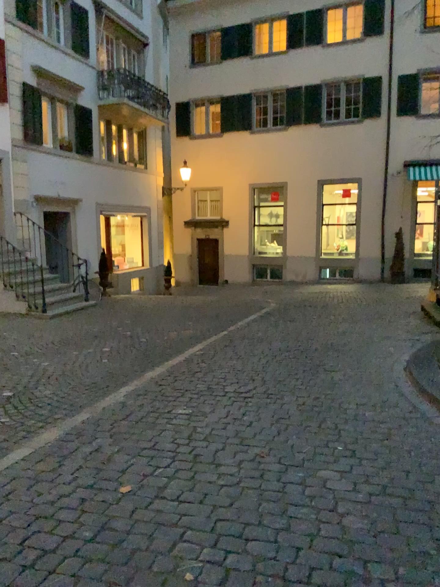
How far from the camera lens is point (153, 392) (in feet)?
15.6

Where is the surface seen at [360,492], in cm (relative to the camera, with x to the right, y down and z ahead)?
(79, 116, 272)

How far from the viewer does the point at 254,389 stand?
15.6ft

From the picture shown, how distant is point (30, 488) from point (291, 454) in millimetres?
1643

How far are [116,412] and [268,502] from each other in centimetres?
190

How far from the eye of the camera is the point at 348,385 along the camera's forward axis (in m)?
4.78

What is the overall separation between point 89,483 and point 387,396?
278 centimetres

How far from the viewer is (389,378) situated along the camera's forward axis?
16.2ft

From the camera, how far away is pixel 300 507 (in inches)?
102

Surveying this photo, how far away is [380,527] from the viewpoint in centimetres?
240

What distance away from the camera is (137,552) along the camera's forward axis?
2.23 meters

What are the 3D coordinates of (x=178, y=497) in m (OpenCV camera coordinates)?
(-0.22, 1.17, 2.70)

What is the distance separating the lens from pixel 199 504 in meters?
2.62

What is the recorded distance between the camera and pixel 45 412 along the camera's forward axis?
4.14 meters

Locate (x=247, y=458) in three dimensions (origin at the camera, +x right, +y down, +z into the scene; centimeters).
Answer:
(19, 113, 319)
